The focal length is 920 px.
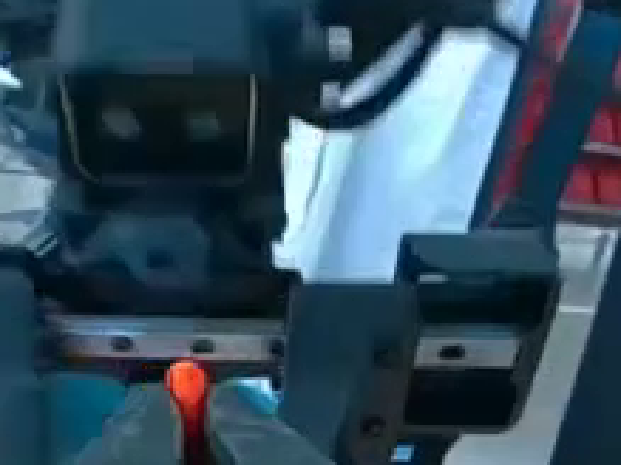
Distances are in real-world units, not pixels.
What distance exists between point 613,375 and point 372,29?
2.110 metres

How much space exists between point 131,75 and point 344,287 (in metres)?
0.068

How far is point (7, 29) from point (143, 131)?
106mm

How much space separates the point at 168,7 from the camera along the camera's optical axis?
0.208 metres

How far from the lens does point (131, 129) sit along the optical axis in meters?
0.212

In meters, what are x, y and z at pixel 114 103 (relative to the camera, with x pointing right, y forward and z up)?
(-0.044, 0.206, 0.029)

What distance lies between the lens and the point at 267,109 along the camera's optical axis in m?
0.216

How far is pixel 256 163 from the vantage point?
22.9 centimetres

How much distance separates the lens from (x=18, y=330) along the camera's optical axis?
0.672 feet

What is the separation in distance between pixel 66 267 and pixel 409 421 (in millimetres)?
98

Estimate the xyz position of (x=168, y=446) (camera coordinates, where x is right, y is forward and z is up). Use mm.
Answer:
(-13, 84, -20)

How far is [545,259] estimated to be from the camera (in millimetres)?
230

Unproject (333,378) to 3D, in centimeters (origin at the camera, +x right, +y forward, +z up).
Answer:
(0.4, 21.1, -3.3)

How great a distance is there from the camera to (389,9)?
0.883 feet

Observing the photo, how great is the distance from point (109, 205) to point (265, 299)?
0.150 ft

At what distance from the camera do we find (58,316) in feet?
0.749

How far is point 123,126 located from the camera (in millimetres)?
211

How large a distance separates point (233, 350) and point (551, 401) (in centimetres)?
298.3
